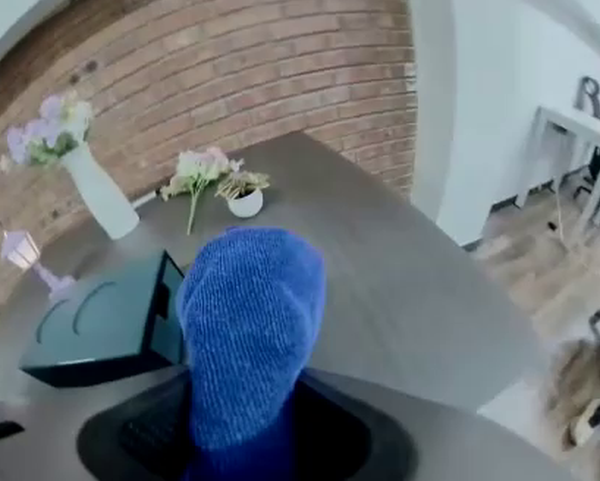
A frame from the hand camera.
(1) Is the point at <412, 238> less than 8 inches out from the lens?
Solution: nope
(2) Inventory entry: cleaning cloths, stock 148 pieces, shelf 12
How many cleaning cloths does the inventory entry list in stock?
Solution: 148 pieces
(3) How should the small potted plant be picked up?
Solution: Gently, by its pot, keeping it upright
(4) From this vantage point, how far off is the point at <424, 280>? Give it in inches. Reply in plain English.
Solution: 9.5 inches.
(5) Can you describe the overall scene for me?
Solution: A gripper holds a bunched blue cloth over a dark grey table set against a brick wall. On the table are a dark green box, a pale vase of flowers, a loose flower stem, a small potted plant and a little lantern-shaped object. To the right, past a white wall, there is a wood-look floor and a white table.
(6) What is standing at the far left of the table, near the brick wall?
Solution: A pale vase of flowers
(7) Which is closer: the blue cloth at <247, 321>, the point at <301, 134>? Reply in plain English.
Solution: Closer: the blue cloth at <247, 321>
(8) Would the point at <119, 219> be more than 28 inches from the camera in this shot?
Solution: nope
